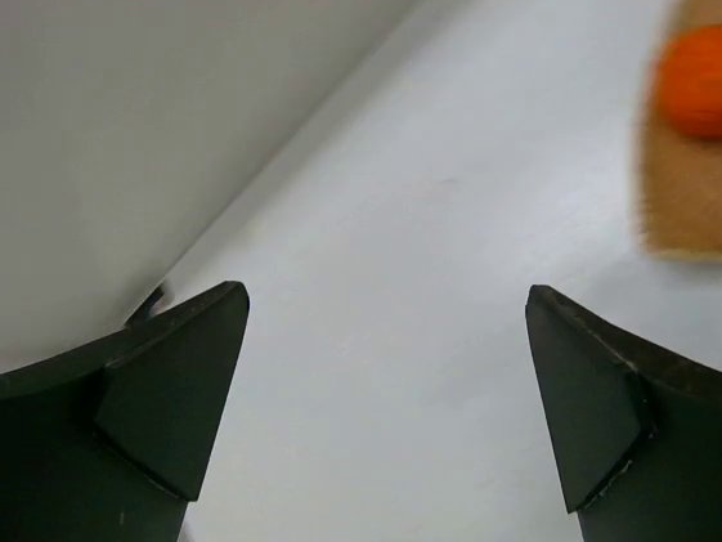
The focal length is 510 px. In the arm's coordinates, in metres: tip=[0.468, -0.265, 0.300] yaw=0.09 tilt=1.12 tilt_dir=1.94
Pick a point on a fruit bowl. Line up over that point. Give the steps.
Fruit bowl: at (721, 214)
Where the gripper would land: (574, 310)
Offset right in the image ~ 0.100 m
Offset up in the image ~ 0.058 m
Image right, in the arm's axes = (cos(yaw), sin(yaw)) = (cos(0.09), sin(0.09)) = (0.996, 0.090)
Image up, in the arm's axes = (-sin(yaw), cos(yaw)) = (-0.090, 0.996)
Move = offset right * image right + offset up * image up = 0.100 * (0.996, 0.090) + 0.058 * (-0.090, 0.996) = (0.094, 0.067) m
Goal = tip + move = (0.468, -0.265) + (0.094, 0.067) = (0.562, -0.198) m
Length of the move = sqrt(0.094**2 + 0.067**2) = 0.115 m
Already lined up (within 0.02 m)? 0.115 >= 0.02, so no
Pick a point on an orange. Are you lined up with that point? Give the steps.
Orange: at (718, 79)
Where the gripper would land: (574, 310)
Offset right in the image ~ 0.103 m
Offset up in the image ~ 0.130 m
Image right, in the arm's axes = (cos(yaw), sin(yaw)) = (cos(0.09), sin(0.09)) = (0.996, 0.090)
Image up, in the arm's axes = (-sin(yaw), cos(yaw)) = (-0.090, 0.996)
Move = offset right * image right + offset up * image up = 0.103 * (0.996, 0.090) + 0.130 * (-0.090, 0.996) = (0.091, 0.139) m
Goal = tip + move = (0.468, -0.265) + (0.091, 0.139) = (0.559, -0.126) m
Length of the move = sqrt(0.091**2 + 0.139**2) = 0.166 m
Lined up (within 0.02 m)? 0.166 >= 0.02, so no
